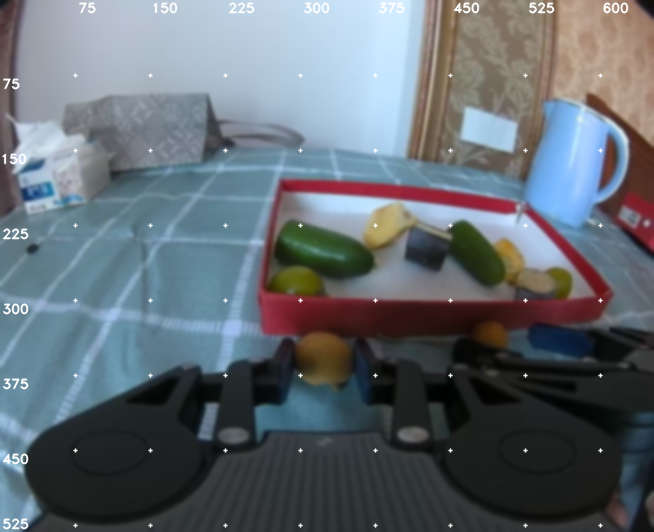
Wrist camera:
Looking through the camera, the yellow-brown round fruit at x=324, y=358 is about 0.136 m away.
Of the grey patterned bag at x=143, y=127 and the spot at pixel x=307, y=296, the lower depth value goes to the spot at pixel x=307, y=296.
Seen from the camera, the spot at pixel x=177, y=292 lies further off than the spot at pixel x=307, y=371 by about 0.066 m.
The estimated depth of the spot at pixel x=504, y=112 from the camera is 0.604 m.
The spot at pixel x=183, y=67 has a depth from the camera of 0.577 m.
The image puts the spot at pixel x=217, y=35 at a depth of 0.542 m.
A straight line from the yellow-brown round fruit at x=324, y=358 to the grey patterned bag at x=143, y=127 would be 0.474 m long.
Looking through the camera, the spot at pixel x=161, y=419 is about 0.060 m away.
